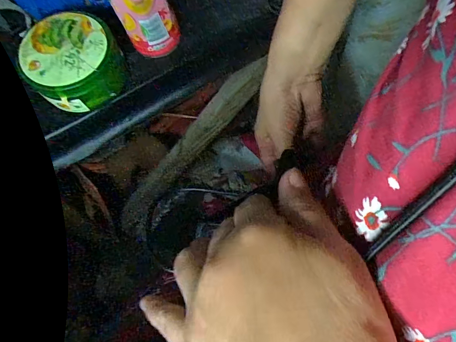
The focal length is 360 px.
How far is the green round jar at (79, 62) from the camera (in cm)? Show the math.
Edge pixels: (18, 64), (127, 64)
Actual size ≈ 12.6 cm
Size in pixels = 127 − 18 = 109 px
Depth = focal length × actual size / size in pixels = 360 × 12.6 / 109 = 41.6 cm
